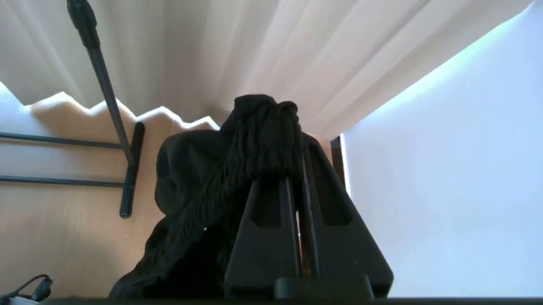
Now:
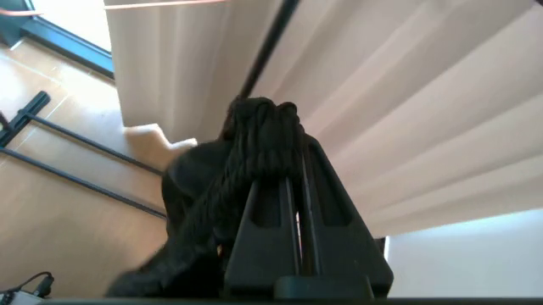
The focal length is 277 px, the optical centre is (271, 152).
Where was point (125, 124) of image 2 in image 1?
[24, 103]
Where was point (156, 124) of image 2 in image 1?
[63, 93]
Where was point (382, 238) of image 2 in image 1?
[336, 138]
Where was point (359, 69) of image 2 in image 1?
out of view
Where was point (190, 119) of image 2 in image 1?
[93, 72]
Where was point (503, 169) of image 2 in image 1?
[417, 17]
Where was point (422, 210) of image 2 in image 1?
[362, 94]
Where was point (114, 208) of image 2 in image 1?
[49, 193]
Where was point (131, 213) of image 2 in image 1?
[72, 192]
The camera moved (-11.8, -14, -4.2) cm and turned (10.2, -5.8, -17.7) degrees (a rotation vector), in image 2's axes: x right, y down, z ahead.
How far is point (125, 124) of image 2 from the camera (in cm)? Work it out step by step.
Same point in image 1: (24, 103)
Lens distortion: small
With the camera's turn undone = (24, 103) rotated by (-10.2, 5.8, 17.7) degrees = (93, 93)
Shift in x = 93 - 125 = -32 px
Pixels from centre = 93 - 271 = -178 px
Depth = (focal length * move right - pixels from centre * move ahead) / shift = (277 * (-11.8) - (-178) * (-4.2)) / (-32) = (-3268.6 - 747.6) / (-32) = -4016.2 / (-32) = 125.5 cm
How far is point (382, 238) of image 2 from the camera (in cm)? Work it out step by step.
Same point in image 1: (336, 138)
Lens distortion: small
With the camera's turn undone = (336, 138) rotated by (-10.2, 5.8, 17.7) degrees = (361, 213)
Shift in y = 213 - 238 = -25 px
Pixels from centre = 213 - 152 = 61 px
Depth = (focal length * move down - pixels from centre * move ahead) / shift = (277 * (-14) - 61 * (-4.2)) / (-25) = (-3878 - (-256.2)) / (-25) = -3621.8 / (-25) = 144.9 cm
